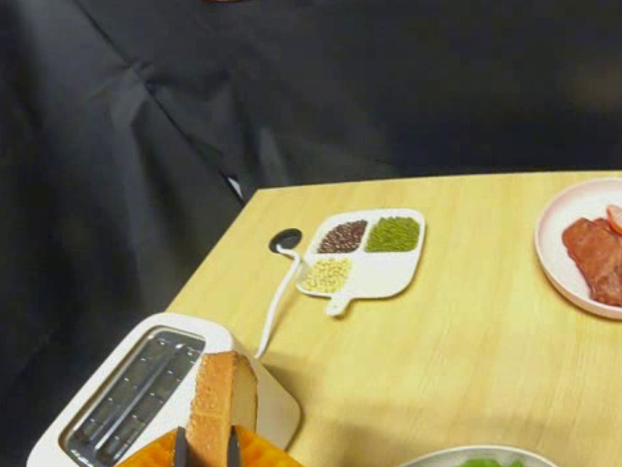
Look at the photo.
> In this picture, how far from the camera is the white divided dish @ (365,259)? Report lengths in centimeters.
about 55.5 cm
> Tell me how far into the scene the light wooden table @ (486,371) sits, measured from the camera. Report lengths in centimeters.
about 37.7 cm
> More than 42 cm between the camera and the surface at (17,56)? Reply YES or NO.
YES
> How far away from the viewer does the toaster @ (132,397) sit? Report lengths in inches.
about 11.6 in
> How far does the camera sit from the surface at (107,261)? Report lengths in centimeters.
about 93.2 cm
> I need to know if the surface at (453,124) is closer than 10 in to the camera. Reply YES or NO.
NO
